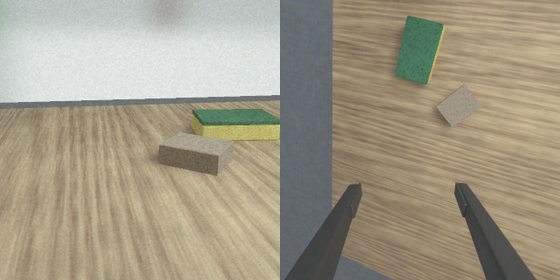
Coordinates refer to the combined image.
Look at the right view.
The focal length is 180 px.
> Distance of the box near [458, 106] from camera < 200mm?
No.
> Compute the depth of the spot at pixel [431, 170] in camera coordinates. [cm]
44.8cm.
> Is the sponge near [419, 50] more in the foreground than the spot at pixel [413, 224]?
Yes.
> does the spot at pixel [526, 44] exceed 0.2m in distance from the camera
Yes.
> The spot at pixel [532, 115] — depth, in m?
0.358m.
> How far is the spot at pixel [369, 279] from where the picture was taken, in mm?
2128mm.
